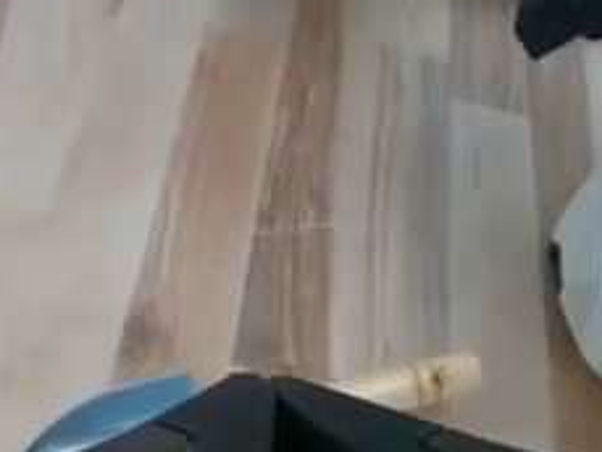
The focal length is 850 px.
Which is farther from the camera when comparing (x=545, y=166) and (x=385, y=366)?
(x=545, y=166)

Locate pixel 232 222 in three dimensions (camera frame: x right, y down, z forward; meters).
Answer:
(-0.030, -0.002, 0.366)

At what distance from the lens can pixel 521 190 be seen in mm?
425

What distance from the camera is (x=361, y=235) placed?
0.381 m

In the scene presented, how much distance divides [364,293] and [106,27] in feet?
0.600

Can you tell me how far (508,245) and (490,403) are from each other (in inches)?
3.30

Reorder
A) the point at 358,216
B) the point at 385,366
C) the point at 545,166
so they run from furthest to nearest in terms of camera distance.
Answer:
the point at 545,166, the point at 358,216, the point at 385,366

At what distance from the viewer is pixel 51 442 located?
10.95 inches

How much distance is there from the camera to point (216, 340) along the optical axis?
0.330 meters

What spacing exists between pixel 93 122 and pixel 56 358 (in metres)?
0.120

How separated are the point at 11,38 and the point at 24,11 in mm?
20

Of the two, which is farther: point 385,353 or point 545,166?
point 545,166

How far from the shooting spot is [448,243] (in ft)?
1.290

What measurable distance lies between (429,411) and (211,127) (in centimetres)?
16.0

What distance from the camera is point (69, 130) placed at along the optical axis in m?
0.371

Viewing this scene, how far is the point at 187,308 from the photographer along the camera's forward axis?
334 millimetres

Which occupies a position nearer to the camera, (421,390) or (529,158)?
(421,390)

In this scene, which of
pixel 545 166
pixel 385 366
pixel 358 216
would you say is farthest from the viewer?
pixel 545 166

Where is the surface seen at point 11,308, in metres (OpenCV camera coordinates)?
(-0.110, 0.031, 0.311)

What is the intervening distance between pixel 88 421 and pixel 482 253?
196mm

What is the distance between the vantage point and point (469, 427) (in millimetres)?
338

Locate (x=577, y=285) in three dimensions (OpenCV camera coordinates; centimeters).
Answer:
(11.1, 2.5, 36.3)

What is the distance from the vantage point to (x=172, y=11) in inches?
17.14
